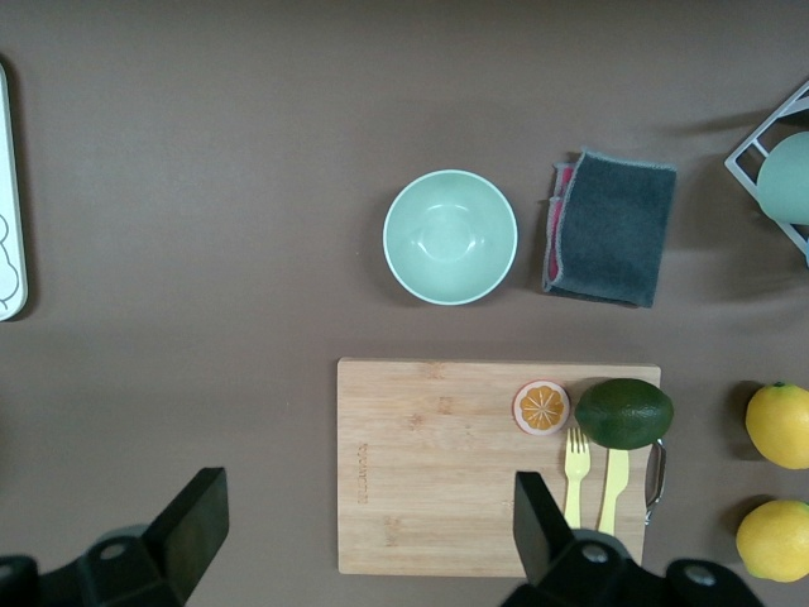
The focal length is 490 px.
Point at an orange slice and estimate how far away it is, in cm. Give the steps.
Location: (540, 407)
Endpoints: (512, 408), (569, 408)
Span in pixels = 569 − 512 = 57 px
Real span ≈ 5.8 cm
Depth = focal length × real span / span in pixels = 490 × 5.8 / 57 = 49.9 cm
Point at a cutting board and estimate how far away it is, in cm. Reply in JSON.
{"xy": [434, 448], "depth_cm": 50.6}
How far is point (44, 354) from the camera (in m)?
0.51
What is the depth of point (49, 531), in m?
0.54
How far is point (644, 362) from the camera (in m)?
0.51
